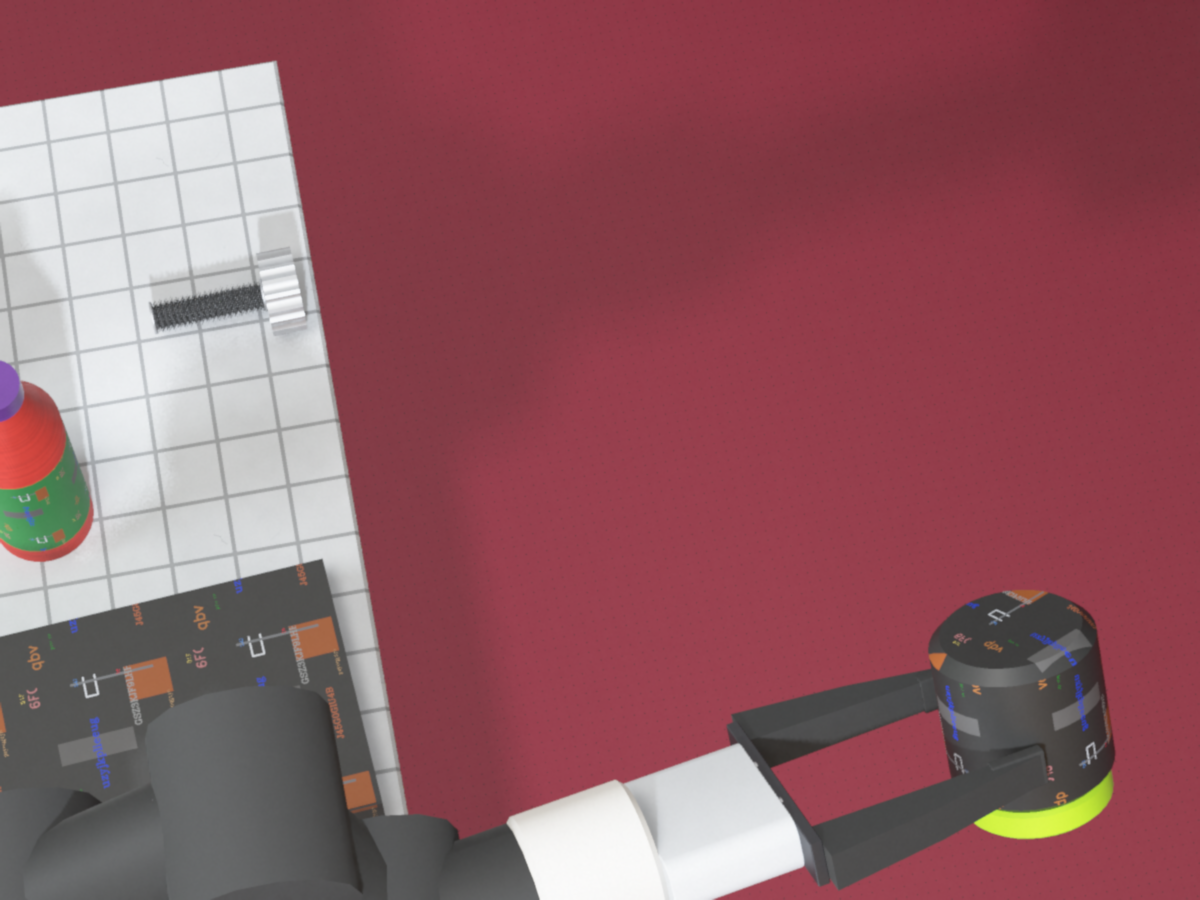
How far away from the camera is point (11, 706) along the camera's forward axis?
5.659 ft

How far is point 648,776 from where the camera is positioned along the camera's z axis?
4.986 ft

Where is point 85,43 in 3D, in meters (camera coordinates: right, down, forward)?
(-0.447, -0.353, 2.800)

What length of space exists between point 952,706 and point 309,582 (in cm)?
41.3

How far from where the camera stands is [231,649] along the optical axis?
68.41 inches

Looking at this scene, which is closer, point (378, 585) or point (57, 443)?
point (57, 443)

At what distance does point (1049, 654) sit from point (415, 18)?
1.456m

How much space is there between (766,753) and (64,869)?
0.337 meters

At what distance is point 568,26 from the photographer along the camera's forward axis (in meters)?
2.803

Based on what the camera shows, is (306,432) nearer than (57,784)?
No

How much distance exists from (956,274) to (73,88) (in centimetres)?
77.5

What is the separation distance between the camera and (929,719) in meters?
2.533

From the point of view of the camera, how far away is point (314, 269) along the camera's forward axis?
8.874 ft

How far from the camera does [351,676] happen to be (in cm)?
173.1

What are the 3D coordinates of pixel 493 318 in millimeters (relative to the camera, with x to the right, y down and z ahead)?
(-89, -109, 2684)

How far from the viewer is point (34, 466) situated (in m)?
1.681

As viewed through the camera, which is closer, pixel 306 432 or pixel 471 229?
pixel 306 432
